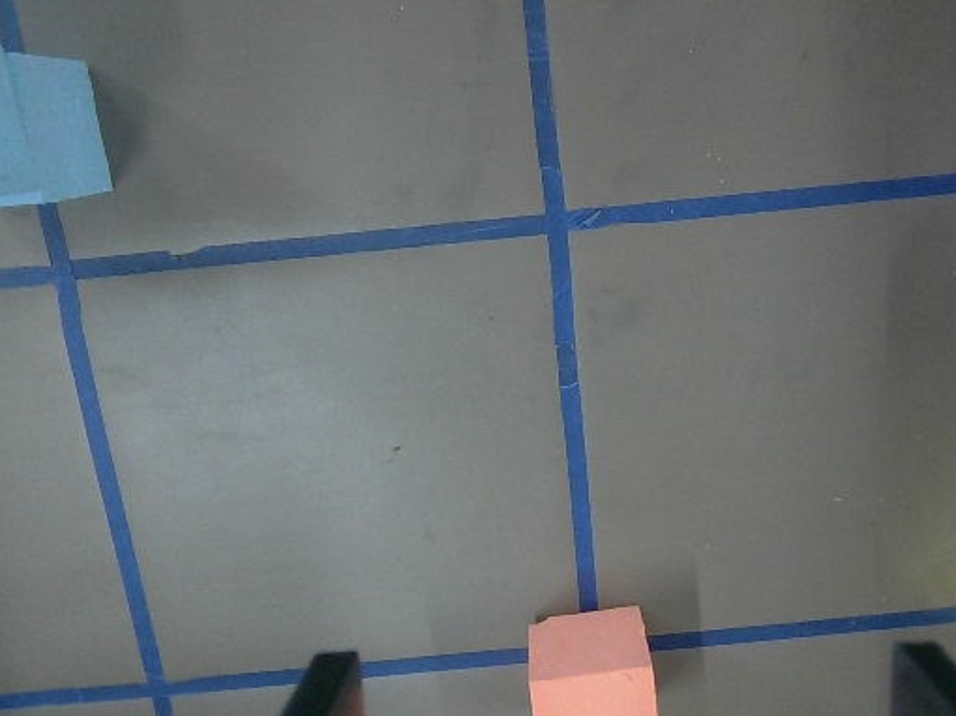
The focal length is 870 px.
Estimate the camera's range to the block at x=593, y=690. Use millimetres.
Answer: about 425 mm
up or down in the cam view to aim at the block at x=593, y=690
Answer: down
